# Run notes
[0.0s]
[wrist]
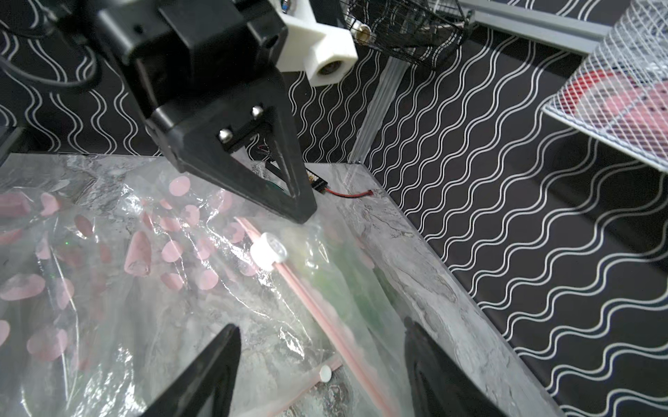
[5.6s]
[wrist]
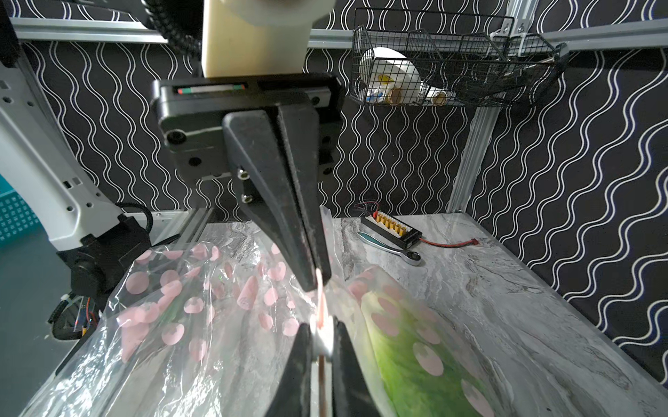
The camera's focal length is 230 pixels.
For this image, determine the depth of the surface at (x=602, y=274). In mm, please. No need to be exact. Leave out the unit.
402

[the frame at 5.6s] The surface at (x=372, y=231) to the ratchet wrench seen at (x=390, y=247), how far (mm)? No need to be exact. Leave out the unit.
69

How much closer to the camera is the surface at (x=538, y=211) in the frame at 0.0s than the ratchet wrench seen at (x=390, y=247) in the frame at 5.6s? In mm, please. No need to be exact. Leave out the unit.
120

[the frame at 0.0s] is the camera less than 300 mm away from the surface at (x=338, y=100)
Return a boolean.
false

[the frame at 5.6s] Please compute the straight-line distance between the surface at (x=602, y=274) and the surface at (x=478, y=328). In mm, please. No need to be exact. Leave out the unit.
245

